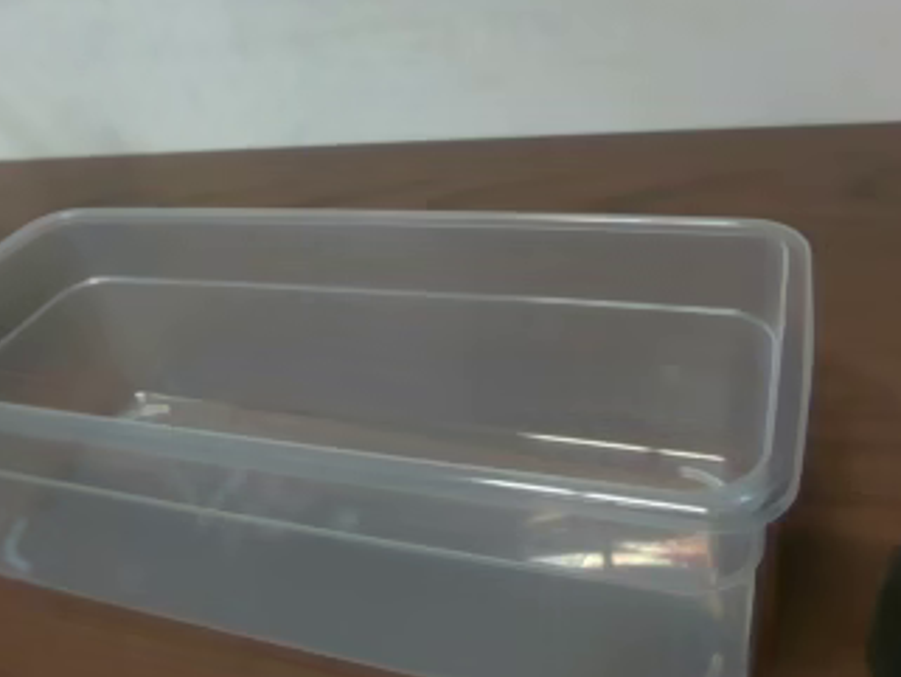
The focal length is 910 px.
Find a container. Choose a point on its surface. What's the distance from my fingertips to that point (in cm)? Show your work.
Where the fingertips would meet: pixel (416, 617), depth ≈ 9.5 cm
Container: pixel (343, 411), depth ≈ 39.6 cm
Ahead = object depth - fingertip depth = 39.6 - 9.5 = 30.1 cm
Right of the fingertips ≈ -3.2 cm
Down from the fingertips ≈ 2.1 cm
Distance = √(ahead² + right² + down²) = √(30.1² + (-3.2)² + 2.1²) = 30.3 cm
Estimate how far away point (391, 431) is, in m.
0.386
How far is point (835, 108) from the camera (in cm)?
56.2
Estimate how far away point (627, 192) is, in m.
0.536
